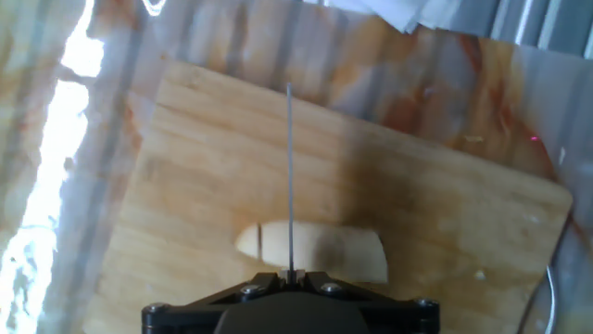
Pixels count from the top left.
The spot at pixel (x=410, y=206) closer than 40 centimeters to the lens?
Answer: Yes
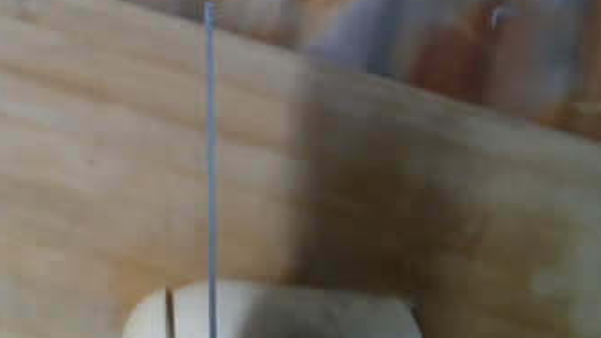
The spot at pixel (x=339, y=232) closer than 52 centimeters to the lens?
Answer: Yes
